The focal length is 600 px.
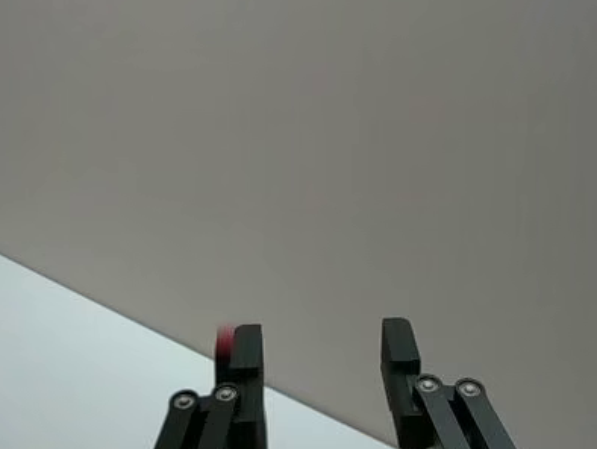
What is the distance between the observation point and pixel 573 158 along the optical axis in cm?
32.5

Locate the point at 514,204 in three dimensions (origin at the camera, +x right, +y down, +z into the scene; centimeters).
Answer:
(12.7, -1.2, 34.9)

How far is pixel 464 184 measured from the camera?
0.364 metres

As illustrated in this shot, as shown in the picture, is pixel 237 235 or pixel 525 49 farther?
pixel 237 235

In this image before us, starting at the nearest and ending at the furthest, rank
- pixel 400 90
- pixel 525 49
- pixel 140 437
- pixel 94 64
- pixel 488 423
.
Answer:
pixel 488 423, pixel 525 49, pixel 400 90, pixel 140 437, pixel 94 64

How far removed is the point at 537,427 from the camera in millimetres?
368

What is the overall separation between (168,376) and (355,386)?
0.481 feet

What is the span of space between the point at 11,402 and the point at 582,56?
42.9 cm

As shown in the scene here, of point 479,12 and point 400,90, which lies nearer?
point 479,12

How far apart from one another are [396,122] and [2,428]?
32.5 centimetres

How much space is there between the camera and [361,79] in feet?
1.279

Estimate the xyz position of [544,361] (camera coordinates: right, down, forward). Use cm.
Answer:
(14.5, 8.1, 35.7)

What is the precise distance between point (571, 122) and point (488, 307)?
4.82 inches

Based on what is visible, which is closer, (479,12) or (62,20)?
(479,12)

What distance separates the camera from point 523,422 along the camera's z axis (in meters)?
0.372

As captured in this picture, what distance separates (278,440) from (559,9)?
321 millimetres

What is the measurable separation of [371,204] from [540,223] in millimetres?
109

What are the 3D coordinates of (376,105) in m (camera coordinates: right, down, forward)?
(0.051, -0.079, 0.388)

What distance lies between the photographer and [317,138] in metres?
0.419

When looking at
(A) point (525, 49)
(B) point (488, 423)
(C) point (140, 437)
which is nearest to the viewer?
(B) point (488, 423)

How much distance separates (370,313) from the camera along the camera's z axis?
0.421 m

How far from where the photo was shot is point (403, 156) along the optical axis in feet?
1.258

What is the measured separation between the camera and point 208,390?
1.524 ft
